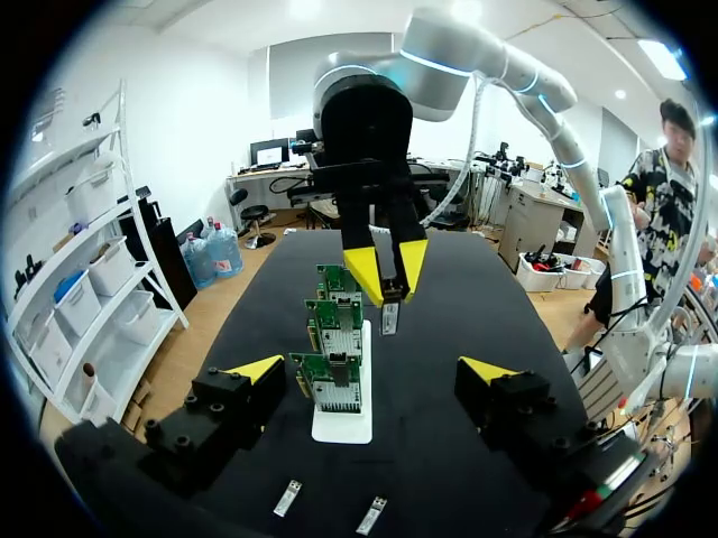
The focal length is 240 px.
From where this photo was taken, how far away is point (204, 173)? In centimeters, please.
189.5 cm

When you look at this picture and think about how far things are from the camera, which would you say is nearer, point (257, 228) or point (186, 294)?
point (186, 294)

So which is further, point (352, 163) or point (416, 90)?
point (416, 90)

Check the photo: how much farther is point (502, 305) than point (232, 377)? In centimeters, please.
39.7 cm

Checking: how far is point (352, 163) from point (257, 228)? In centimeters, please.
254.9 cm

